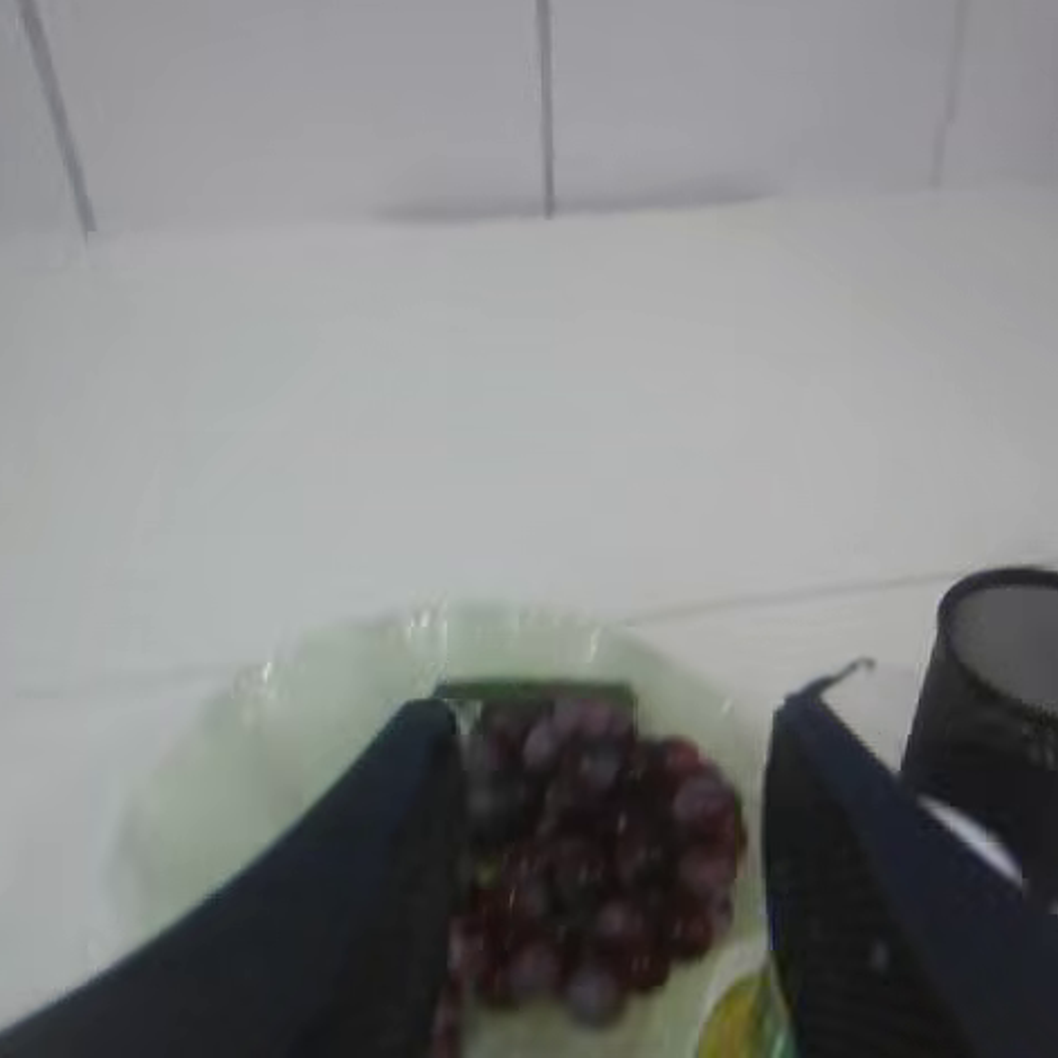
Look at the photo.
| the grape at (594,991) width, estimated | 1.6 centimeters. |
